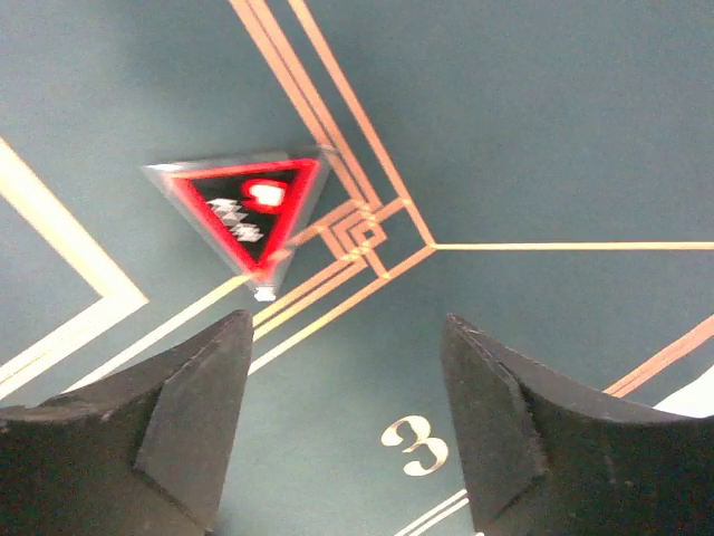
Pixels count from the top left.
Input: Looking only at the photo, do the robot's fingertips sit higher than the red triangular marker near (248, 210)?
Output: no
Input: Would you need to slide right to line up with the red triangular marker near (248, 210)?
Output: no
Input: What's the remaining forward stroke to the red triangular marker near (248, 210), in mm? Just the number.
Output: 50
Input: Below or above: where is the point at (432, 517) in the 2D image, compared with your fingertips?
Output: below
